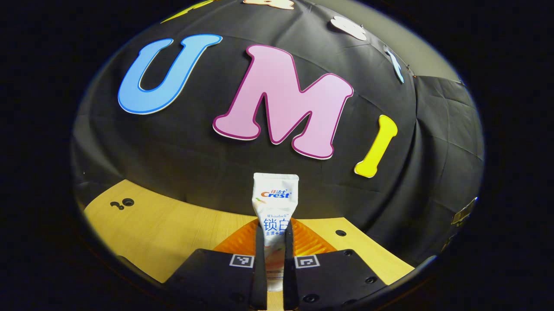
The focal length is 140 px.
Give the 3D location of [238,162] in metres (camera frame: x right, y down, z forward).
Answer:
(-0.103, 0.011, 0.367)

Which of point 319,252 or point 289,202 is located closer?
point 319,252

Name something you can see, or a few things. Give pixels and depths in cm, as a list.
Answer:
- white toothpaste (275, 211): 12.1 cm

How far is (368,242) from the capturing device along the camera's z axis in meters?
0.399

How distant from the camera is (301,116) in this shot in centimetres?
35.1

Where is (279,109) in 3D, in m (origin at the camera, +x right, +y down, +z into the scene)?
(0.010, -0.144, 0.331)

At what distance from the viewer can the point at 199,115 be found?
29.1 centimetres

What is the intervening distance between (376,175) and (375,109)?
32.8 cm

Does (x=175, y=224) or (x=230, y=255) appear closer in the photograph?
(x=230, y=255)

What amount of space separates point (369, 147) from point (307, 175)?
28.1cm

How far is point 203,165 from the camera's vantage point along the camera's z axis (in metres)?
0.348

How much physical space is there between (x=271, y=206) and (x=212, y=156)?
0.281 metres

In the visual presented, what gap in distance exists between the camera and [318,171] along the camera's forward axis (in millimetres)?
436

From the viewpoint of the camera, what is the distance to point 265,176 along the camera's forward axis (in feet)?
0.458

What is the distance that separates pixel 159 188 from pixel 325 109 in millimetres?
625

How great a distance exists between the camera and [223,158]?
353 millimetres

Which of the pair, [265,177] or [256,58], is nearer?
[265,177]

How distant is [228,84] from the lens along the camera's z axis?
27.7 centimetres
